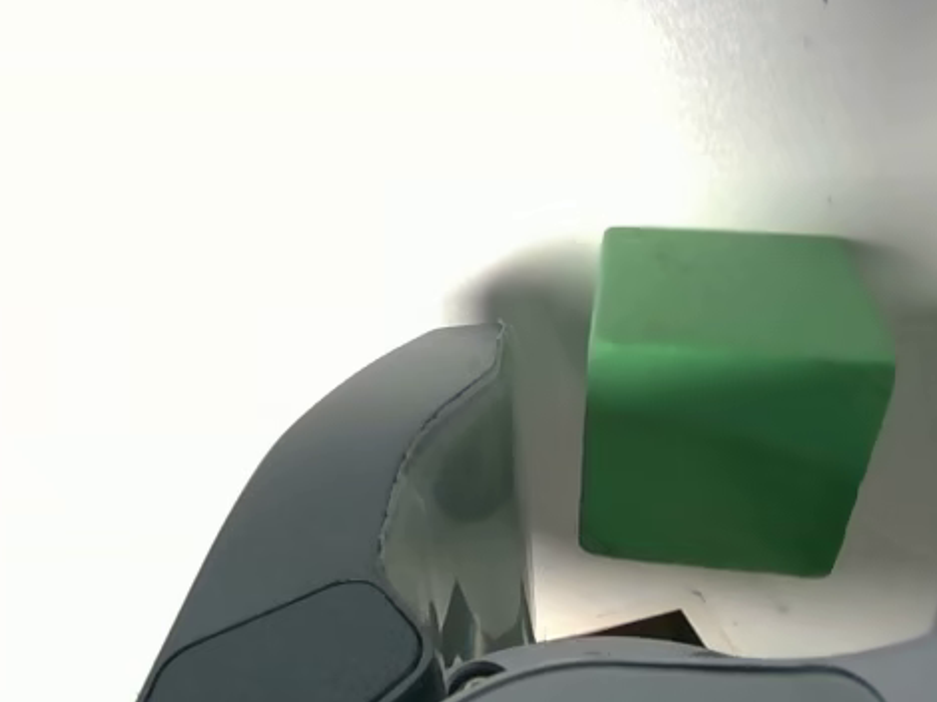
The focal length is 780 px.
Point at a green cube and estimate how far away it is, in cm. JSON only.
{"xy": [740, 351], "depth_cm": 10.0}
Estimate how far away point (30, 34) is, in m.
0.133
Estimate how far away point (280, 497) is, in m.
0.086
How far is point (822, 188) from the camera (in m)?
0.127
